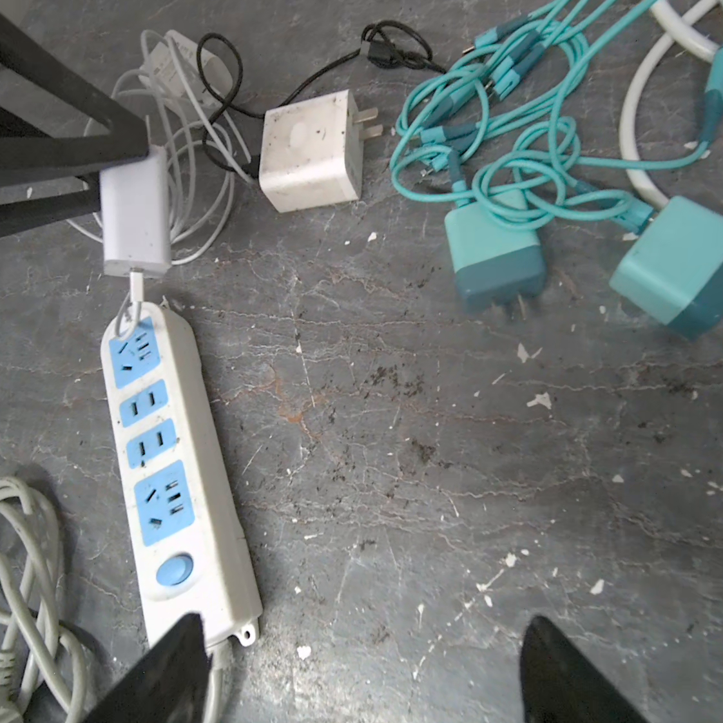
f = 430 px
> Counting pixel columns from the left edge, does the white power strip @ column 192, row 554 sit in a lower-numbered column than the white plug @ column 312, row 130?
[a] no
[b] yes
[b] yes
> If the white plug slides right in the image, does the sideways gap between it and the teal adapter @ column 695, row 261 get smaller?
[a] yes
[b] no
[a] yes
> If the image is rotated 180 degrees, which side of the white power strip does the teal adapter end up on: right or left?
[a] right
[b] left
[b] left
